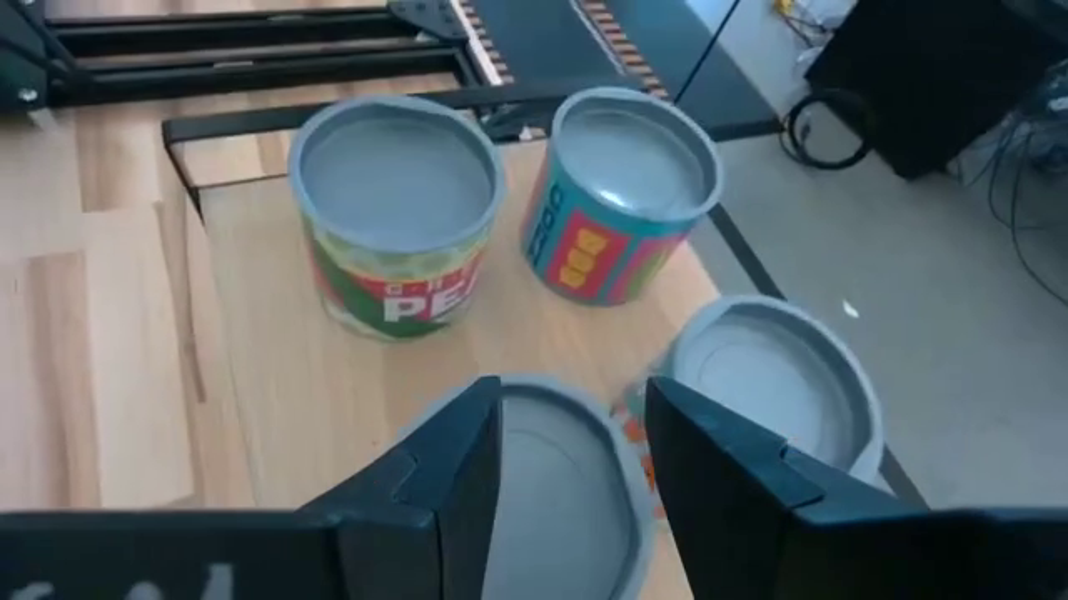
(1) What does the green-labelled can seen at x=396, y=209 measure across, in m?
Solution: 0.061 metres.
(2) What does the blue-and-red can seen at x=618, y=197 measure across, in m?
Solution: 0.058 metres.
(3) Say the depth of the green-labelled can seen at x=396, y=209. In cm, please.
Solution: 16.9 centimetres.
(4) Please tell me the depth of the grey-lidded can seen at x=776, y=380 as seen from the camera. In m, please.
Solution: 0.165 metres.
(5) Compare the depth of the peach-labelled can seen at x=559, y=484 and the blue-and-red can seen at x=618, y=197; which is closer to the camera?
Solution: The peach-labelled can.
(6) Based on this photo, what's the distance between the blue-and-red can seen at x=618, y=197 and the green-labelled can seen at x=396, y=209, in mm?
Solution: 73 millimetres.
